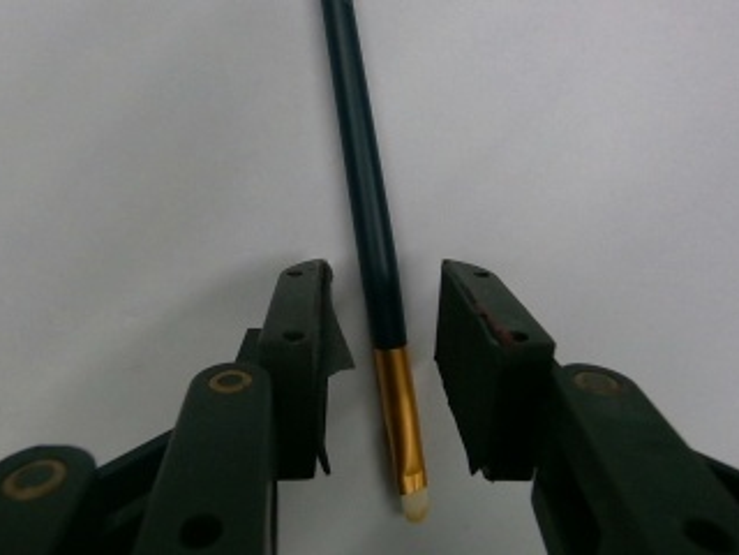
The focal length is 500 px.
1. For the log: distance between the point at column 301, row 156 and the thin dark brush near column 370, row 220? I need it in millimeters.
21 mm.
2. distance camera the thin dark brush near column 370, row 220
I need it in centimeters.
10.9 cm.
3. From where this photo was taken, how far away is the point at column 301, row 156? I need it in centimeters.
10.8 cm.
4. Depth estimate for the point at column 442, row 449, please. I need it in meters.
0.121 m.
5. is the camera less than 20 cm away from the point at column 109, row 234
Yes.
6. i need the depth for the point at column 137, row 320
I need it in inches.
4.2 in.
